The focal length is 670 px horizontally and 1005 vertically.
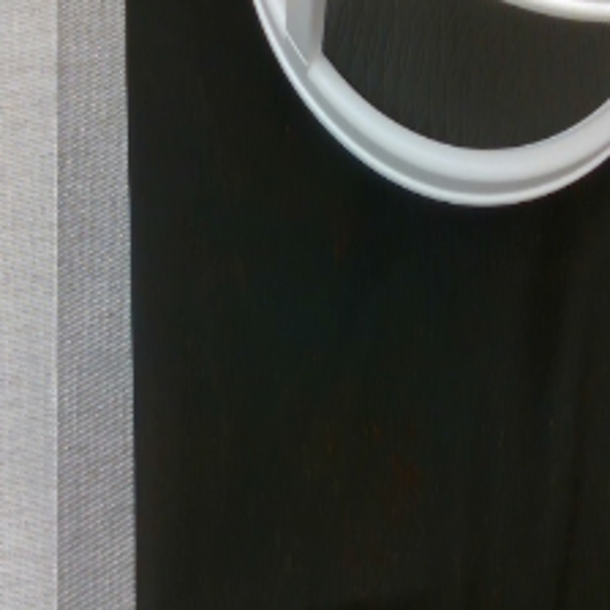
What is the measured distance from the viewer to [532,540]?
1.237ft

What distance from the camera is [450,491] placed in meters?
0.379

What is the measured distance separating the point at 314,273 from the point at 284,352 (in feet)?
0.119

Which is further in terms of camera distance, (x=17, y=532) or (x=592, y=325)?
(x=592, y=325)

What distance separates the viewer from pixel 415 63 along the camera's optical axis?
0.401 meters

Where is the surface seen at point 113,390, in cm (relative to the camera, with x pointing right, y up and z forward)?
(-11.4, -3.2, 38.0)

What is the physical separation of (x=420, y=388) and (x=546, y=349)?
7.6 centimetres

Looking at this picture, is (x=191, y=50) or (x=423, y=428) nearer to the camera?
(x=423, y=428)

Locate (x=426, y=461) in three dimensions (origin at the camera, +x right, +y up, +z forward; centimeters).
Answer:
(6.3, -5.9, 38.1)

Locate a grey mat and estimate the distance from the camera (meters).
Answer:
(55, 300), 0.386 meters

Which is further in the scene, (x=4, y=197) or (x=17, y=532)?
(x=4, y=197)

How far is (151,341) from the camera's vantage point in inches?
15.09

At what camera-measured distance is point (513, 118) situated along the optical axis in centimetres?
40.2

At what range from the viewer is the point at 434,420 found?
38.5 centimetres

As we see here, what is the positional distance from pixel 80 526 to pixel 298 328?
0.140m

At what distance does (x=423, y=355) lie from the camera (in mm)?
390

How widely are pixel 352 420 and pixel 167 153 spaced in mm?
152

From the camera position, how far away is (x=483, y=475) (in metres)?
0.381
